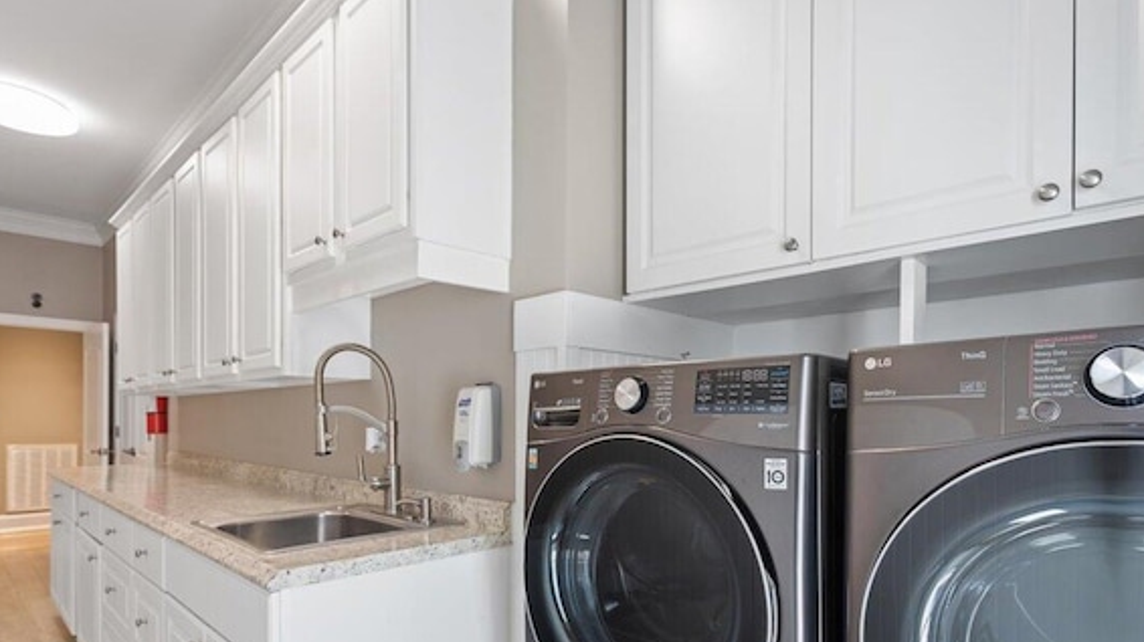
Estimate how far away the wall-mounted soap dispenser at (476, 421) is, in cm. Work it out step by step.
Opposite edges: (476, 383), (476, 468)
Physical size ≈ 22.9 cm
Size in pixels = 468 − 383 = 85 px
Focal length ≈ 660 px
Depth = focal length × physical size ÷ size in pixels = 660 × 22.9 ÷ 85 = 177.8 cm
